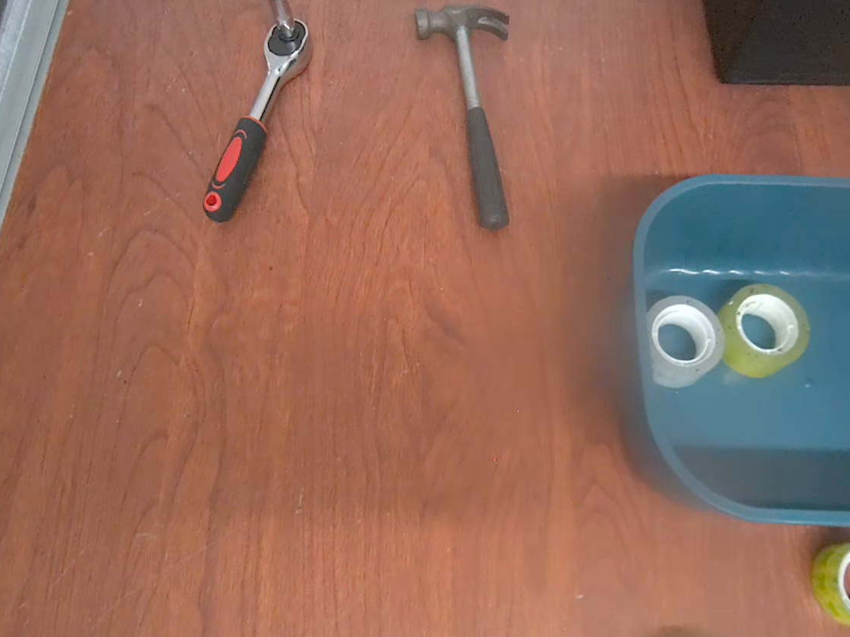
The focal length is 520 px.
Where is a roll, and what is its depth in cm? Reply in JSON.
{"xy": [760, 299], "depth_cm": 29.8}
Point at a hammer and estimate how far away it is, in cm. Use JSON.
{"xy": [459, 19], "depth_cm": 36.6}
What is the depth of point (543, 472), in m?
0.29
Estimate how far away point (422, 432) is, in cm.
29.4
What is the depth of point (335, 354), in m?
0.31
